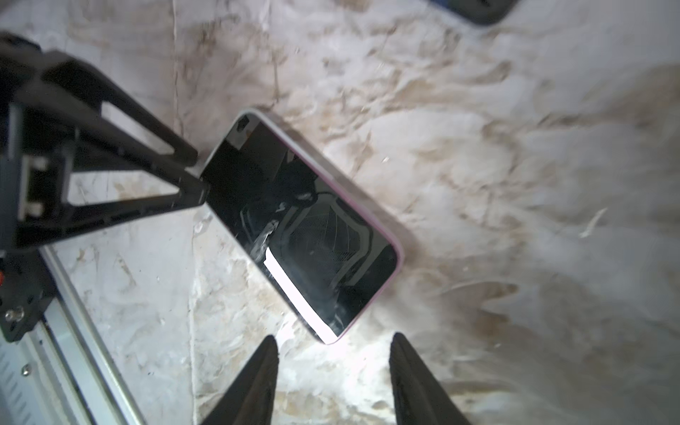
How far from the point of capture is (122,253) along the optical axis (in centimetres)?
21.1

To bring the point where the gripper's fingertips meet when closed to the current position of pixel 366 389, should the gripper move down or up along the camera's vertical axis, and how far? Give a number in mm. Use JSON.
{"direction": "down", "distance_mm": 51}

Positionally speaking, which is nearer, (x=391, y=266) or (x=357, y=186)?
(x=391, y=266)

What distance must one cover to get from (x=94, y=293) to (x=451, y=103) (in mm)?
327

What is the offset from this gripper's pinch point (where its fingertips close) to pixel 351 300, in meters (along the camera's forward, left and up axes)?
(0.045, -0.010, 0.001)

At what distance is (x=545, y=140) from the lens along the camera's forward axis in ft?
0.426

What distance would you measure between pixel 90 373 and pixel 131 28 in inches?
11.80

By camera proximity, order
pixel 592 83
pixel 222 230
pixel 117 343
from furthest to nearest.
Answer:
pixel 117 343 > pixel 222 230 > pixel 592 83

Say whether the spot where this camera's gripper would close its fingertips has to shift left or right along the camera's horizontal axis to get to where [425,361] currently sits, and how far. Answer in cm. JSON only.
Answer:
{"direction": "right", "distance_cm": 5.3}

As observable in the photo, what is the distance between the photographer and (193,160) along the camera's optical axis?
19.2 centimetres

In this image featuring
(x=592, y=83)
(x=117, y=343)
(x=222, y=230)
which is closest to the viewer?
(x=592, y=83)

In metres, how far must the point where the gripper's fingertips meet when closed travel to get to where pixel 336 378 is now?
0.074

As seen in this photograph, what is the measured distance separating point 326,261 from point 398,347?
6.9 cm

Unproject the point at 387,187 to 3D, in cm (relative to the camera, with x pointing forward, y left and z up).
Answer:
(15.1, -3.2, 1.4)

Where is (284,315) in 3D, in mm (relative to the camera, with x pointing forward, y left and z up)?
(163, 35, -67)

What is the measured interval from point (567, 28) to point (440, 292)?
153 millimetres

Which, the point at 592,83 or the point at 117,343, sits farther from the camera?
the point at 117,343

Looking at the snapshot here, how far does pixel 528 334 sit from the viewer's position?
125 millimetres

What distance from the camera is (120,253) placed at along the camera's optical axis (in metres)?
0.211

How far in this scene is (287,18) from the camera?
0.593 feet

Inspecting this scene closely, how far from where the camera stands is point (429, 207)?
0.143 m

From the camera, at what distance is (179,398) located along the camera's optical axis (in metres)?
0.182

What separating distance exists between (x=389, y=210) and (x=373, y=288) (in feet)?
0.148

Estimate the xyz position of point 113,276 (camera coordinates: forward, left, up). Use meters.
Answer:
(0.211, 0.198, -0.055)

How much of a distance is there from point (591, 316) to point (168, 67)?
33.7 cm

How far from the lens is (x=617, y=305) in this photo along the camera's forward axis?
0.382ft
